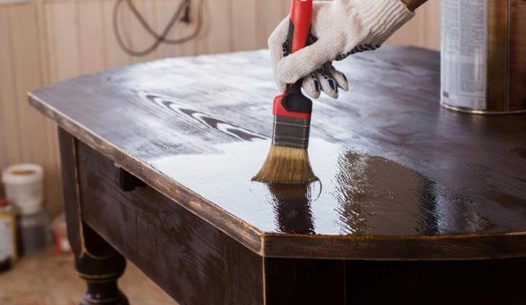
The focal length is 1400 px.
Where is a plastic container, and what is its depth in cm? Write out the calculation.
Position in the image: (33, 232)
Endpoints: (28, 254), (41, 209)
Size in the image = sqrt((41 - 28)**2 + (254 - 209)**2) = 47 px
True size ~ 13.5 cm
Distance from the camera = focal length * true size / size in the image = 1400 * 13.5 / 47 = 402.1 cm
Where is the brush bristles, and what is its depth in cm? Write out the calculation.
Position in the image: (286, 166)
Endpoints: (259, 170), (309, 165)
Size in the image = sqrt((309 - 259)**2 + (170 - 165)**2) = 50 px
True size ~ 6.6 cm
Distance from the camera = focal length * true size / size in the image = 1400 * 6.6 / 50 = 184.8 cm
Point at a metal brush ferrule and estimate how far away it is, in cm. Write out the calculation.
Position in the image: (290, 132)
Endpoints: (274, 129), (308, 135)
Size in the image = sqrt((308 - 274)**2 + (135 - 129)**2) = 35 px
True size ~ 4.6 cm
Distance from the camera = focal length * true size / size in the image = 1400 * 4.6 / 35 = 184.0 cm
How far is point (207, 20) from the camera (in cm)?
424.1
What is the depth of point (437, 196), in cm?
174.9
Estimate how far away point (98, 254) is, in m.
2.532
